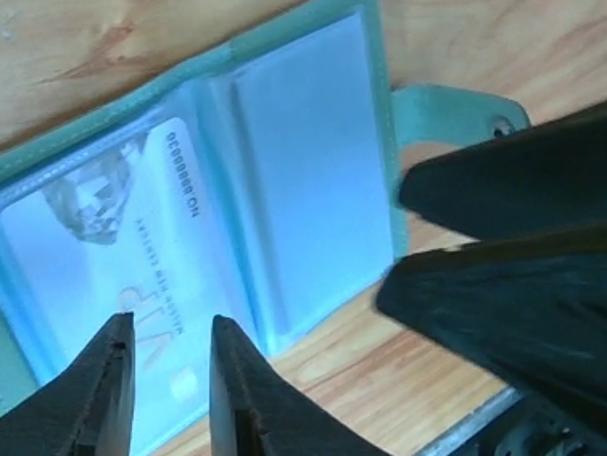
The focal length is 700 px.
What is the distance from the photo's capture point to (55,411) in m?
0.09

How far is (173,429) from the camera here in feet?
0.67

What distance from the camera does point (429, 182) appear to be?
0.19m

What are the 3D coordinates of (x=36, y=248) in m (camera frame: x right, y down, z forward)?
(-0.066, 0.005, 0.163)

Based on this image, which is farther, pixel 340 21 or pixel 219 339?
pixel 340 21

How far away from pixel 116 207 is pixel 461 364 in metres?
0.21

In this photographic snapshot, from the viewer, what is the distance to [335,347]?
10.44 inches

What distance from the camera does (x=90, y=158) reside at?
0.550 ft

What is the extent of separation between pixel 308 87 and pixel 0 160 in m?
0.10

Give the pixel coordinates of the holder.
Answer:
[311, 161]

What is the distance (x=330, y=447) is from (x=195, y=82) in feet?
0.42

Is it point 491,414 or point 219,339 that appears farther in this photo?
point 491,414

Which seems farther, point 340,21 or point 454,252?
point 340,21

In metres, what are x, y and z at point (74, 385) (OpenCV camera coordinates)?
(-0.033, 0.023, 0.097)

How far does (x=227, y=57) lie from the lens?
0.642ft

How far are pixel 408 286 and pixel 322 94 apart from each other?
0.09 metres

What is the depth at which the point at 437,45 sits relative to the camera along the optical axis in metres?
0.26

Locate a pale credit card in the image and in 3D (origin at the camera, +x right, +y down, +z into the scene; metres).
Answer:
(124, 232), at (-0.047, 0.001, 0.178)

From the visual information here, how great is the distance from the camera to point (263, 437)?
8.3cm
